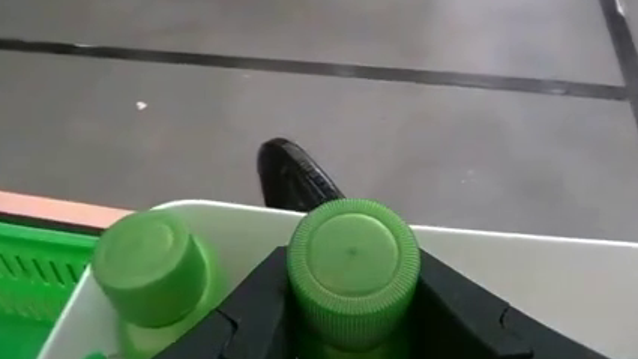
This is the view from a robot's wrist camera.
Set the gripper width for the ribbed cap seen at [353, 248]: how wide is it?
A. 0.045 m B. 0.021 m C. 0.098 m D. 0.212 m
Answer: B
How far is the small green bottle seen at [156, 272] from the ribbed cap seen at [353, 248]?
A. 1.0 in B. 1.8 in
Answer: B
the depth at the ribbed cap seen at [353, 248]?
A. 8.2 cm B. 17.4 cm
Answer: A
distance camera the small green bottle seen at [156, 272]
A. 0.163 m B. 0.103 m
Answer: B
